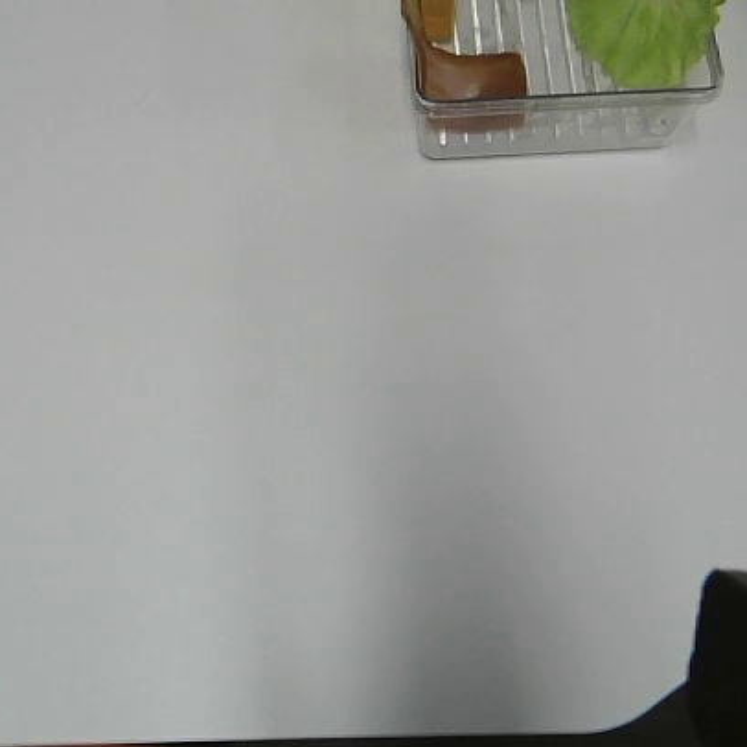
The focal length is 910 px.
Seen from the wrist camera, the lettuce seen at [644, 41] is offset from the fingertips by 15 centimetres to the right.
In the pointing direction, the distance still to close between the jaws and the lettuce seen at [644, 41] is 36 centimetres.
